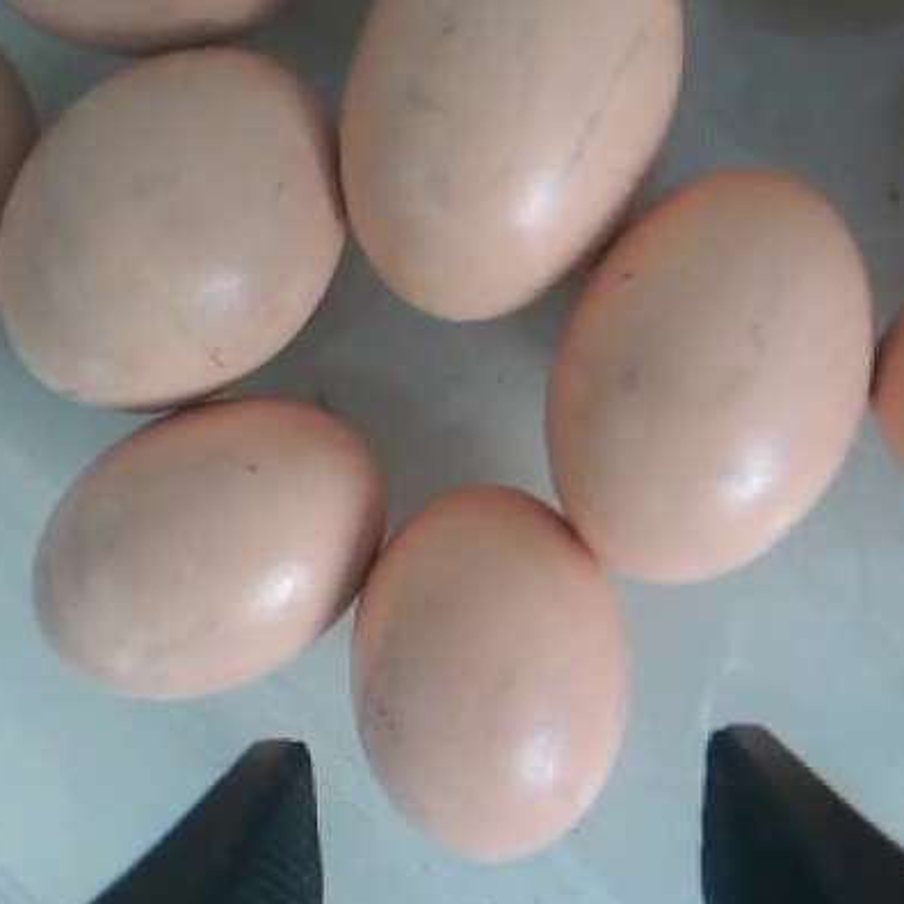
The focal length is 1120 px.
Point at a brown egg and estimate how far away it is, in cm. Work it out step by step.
Position in the image: (489, 660)
Edge pixels: (490, 489), (490, 859)
Size in the image = 859 − 489 = 370 px
Real size ≈ 5.5 cm
Depth = focal length × real size / size in the image = 1120 × 5.5 / 370 = 16.6 cm
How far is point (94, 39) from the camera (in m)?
0.16
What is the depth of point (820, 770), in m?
0.20
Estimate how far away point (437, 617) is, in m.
0.16
